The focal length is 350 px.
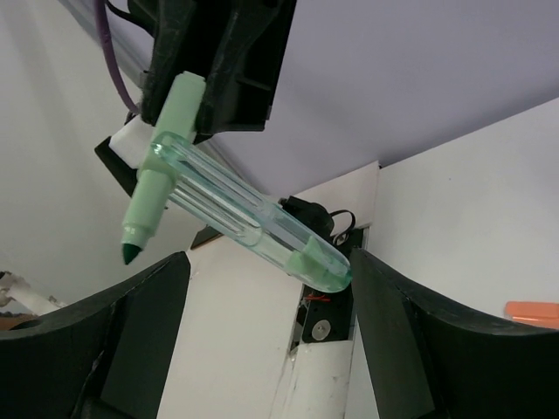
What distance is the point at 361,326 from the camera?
5.11 inches

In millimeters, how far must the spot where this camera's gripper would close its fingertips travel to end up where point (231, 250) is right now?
706

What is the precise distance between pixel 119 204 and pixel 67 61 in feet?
1.33

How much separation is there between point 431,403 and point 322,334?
1.338ft

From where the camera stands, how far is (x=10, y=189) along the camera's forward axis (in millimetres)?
1023

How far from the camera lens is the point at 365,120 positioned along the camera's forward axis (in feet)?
2.10

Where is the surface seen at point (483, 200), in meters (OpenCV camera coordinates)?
(0.268, -0.015, 0.454)

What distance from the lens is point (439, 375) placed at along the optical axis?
0.07 meters

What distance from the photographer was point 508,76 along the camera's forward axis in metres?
0.52

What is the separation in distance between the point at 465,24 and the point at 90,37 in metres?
0.68

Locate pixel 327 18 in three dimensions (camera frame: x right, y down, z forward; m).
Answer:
(0.073, -0.305, 0.541)

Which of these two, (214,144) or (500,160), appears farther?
(214,144)

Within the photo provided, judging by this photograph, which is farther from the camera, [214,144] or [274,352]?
[214,144]

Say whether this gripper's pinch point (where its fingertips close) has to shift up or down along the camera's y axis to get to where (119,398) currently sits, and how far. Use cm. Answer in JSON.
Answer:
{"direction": "down", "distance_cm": 2.7}

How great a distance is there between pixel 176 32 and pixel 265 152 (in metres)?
0.62

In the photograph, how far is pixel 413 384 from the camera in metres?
0.08

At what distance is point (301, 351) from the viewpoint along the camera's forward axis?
46.8 cm

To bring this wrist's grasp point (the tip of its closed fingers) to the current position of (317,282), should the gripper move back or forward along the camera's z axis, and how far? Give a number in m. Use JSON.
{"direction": "back", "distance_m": 0.026}

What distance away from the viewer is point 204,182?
114 mm

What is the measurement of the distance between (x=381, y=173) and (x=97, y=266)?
106.5 centimetres

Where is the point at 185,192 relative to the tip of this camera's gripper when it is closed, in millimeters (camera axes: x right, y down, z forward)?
(-27, -26, -33)

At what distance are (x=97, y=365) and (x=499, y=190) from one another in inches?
19.66

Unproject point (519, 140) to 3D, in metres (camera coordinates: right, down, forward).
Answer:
(0.339, -0.101, 0.486)

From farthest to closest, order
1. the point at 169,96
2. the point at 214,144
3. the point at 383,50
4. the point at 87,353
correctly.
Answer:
the point at 214,144, the point at 383,50, the point at 169,96, the point at 87,353

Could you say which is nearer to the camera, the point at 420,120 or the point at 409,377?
the point at 409,377

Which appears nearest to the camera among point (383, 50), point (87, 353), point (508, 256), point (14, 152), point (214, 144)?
point (87, 353)

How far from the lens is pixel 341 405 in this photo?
376 millimetres
